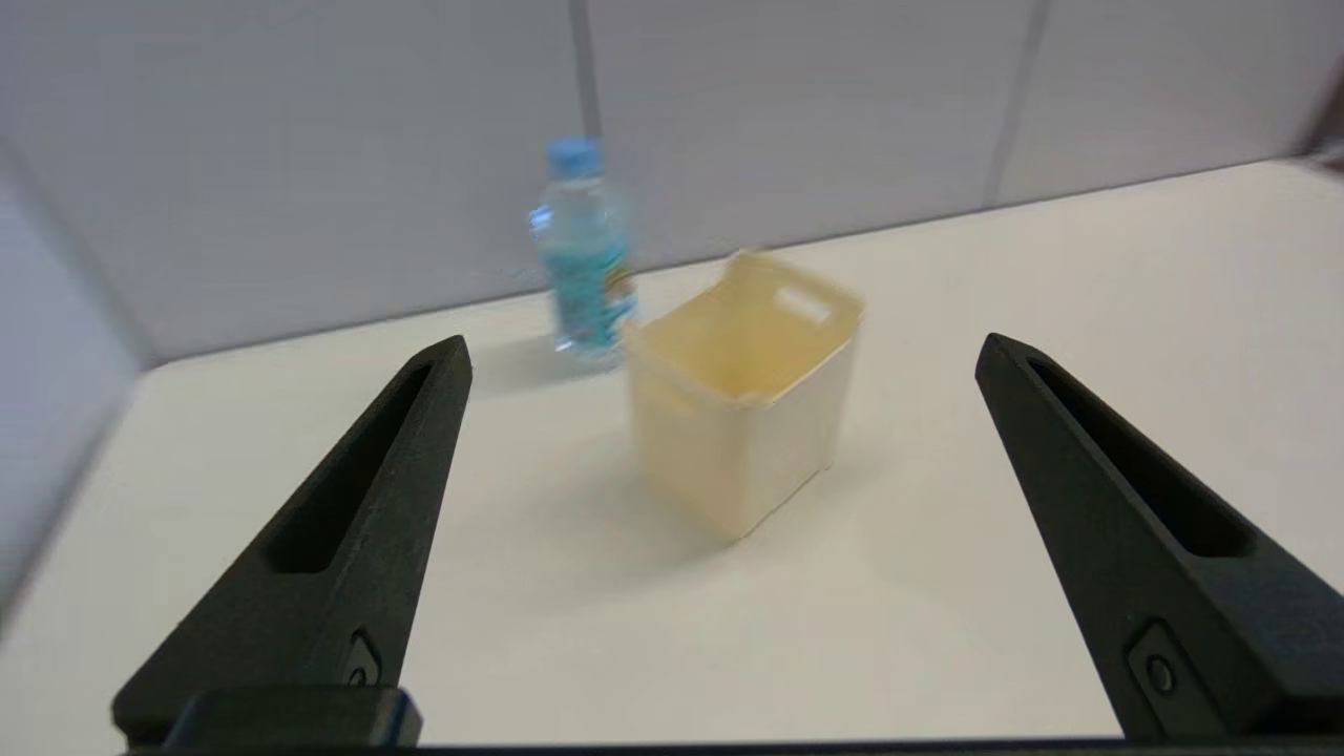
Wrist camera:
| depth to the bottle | 18.3 in |
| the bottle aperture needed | 2.4 in |
